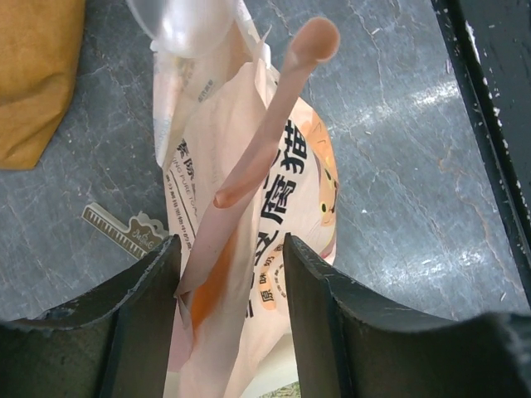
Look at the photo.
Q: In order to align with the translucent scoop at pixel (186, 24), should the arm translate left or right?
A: Left.
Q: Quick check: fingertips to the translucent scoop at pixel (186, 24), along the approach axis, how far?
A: 4.4 in.
